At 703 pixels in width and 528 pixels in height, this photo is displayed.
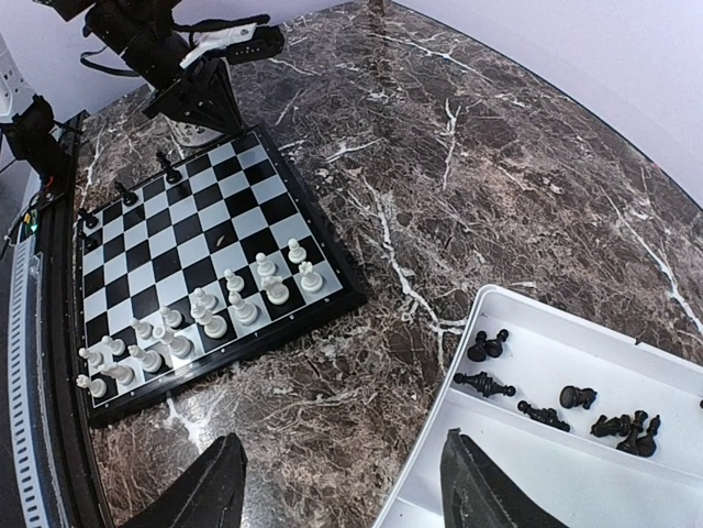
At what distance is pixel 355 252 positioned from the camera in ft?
1.13

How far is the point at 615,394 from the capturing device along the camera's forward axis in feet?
0.76

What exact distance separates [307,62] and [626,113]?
1.633ft

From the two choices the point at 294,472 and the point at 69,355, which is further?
the point at 69,355

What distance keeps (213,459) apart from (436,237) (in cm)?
29.8

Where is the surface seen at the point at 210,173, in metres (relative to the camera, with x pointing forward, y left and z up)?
(0.411, 0.152, 0.106)

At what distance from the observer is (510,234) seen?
0.33 meters

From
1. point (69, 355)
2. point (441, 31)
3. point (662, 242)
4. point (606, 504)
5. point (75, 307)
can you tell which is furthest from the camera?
point (441, 31)

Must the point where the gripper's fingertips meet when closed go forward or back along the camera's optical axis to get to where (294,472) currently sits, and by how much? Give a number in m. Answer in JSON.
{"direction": "forward", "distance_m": 0.155}

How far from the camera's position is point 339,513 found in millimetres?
228

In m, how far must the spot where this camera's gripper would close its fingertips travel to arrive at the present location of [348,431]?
0.18

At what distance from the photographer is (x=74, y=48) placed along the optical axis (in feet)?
1.78

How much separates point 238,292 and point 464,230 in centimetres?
21.3

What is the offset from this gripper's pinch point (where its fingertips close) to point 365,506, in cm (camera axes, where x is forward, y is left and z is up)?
(13.5, -1.7, -11.9)

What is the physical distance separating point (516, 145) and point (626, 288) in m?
0.20

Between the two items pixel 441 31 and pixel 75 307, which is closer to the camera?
pixel 75 307

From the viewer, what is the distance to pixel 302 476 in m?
0.25

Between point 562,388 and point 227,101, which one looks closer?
point 562,388

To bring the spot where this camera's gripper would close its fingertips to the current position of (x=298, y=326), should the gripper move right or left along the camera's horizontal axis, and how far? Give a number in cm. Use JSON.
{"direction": "left", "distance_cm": 3.5}

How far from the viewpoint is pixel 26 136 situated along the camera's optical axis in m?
0.41

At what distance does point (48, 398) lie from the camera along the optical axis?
0.30 m

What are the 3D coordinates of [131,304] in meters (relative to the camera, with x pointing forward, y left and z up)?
(0.329, 0.205, -0.039)

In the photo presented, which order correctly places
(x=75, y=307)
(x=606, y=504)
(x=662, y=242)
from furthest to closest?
(x=75, y=307) → (x=662, y=242) → (x=606, y=504)

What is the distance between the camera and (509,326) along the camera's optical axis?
0.28m

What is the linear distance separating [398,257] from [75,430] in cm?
35.7

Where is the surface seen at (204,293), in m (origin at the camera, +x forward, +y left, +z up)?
(0.315, 0.119, -0.025)

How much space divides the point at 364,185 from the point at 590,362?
276 mm
